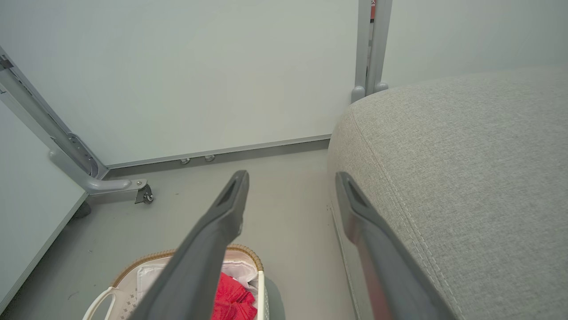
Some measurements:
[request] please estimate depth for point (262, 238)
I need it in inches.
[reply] 24.3 inches
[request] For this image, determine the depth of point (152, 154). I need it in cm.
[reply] 83.2 centimeters
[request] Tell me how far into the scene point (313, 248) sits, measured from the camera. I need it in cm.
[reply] 57.1 centimeters
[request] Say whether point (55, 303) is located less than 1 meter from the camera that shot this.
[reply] yes
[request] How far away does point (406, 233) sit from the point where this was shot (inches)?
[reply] 8.5 inches
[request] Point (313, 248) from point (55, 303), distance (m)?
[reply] 0.731 meters
